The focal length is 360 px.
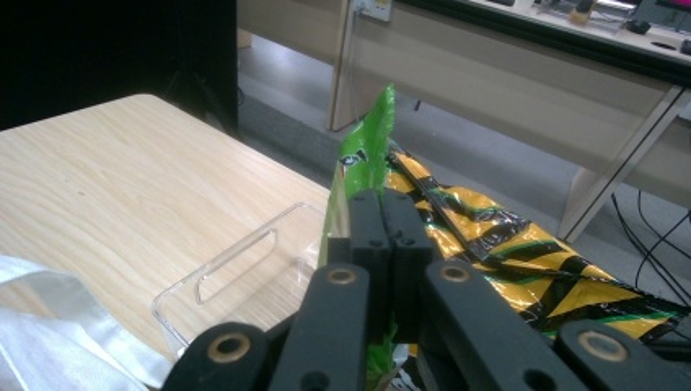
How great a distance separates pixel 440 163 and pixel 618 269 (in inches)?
32.20

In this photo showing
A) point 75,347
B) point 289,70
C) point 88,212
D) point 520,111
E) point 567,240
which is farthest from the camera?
point 289,70

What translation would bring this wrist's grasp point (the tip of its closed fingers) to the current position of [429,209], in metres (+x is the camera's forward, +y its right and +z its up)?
(0.085, 0.038, -0.001)

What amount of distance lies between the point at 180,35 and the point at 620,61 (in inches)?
56.34

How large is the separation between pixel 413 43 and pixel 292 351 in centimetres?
149.1

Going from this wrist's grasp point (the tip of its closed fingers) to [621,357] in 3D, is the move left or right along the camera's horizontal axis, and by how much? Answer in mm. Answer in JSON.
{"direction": "right", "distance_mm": 32}

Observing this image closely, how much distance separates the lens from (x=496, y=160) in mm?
1818

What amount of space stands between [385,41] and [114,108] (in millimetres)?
1143

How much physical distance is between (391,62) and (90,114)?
1183mm

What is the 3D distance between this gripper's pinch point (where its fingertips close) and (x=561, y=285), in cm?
10.4

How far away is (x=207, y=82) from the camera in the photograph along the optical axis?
4.638 feet

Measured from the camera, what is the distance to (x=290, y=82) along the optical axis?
2161mm

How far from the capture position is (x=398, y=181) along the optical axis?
207 millimetres

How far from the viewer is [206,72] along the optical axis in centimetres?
138.8

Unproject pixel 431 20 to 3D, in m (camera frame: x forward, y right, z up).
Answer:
(1.305, 0.316, 0.652)

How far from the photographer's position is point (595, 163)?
1233mm

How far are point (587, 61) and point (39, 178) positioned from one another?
1.38 m

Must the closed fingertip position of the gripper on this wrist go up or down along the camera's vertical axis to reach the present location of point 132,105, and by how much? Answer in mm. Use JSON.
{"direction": "up", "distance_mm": 153}

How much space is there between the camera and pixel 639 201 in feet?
5.38

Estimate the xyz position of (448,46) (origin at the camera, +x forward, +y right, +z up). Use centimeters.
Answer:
(131.4, 38.5, 55.9)

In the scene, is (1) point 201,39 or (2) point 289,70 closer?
(1) point 201,39

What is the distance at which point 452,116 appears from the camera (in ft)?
6.96

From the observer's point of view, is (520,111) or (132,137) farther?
(520,111)

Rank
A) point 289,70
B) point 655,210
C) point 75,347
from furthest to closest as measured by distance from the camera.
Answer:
point 289,70, point 655,210, point 75,347

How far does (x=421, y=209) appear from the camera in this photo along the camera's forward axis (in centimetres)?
19.8

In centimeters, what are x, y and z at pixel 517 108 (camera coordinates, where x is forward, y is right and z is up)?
(128.3, 62.5, 32.1)

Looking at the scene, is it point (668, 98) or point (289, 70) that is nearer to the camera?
point (668, 98)
